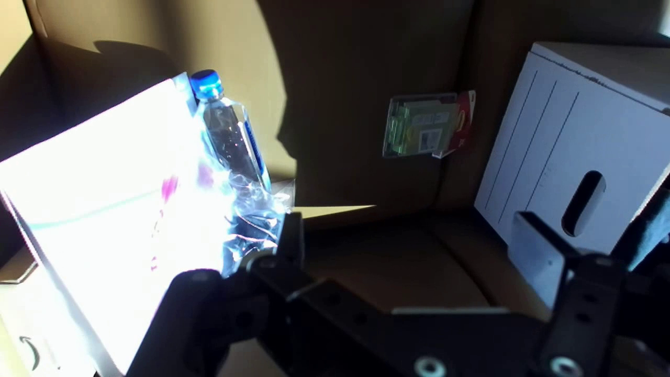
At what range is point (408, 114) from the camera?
1.811 feet

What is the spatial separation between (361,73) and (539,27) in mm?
301

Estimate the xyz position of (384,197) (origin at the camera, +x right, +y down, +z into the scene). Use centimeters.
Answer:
(8.2, 1.3, 65.4)

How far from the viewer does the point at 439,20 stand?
0.544m

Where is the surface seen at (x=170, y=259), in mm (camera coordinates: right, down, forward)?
(-169, 71, 392)

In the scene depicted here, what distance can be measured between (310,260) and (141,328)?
31.4 centimetres

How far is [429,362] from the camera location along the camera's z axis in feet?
0.230

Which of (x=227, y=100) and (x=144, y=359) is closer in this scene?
(x=144, y=359)

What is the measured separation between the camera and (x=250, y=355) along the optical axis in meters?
0.476

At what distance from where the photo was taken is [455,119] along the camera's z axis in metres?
0.594

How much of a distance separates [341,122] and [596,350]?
0.496 metres

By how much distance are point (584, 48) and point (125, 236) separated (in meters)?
0.673

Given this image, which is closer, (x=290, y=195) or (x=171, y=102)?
(x=171, y=102)

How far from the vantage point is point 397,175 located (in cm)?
63.6

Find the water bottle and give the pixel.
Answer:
(230, 136)

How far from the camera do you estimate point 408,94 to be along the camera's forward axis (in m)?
0.568

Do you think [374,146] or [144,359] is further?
[374,146]

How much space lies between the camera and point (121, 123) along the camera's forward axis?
33.0cm
